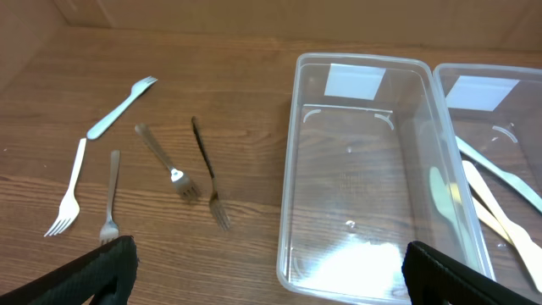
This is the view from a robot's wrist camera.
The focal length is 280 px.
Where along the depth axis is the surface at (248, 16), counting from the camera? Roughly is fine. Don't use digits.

fifty-five centimetres

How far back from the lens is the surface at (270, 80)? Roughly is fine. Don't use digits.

fifty-one centimetres

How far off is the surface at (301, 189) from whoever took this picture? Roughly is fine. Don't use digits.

thirty-nine centimetres

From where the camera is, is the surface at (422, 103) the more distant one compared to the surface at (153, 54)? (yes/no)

no

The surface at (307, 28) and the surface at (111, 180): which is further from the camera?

the surface at (307, 28)

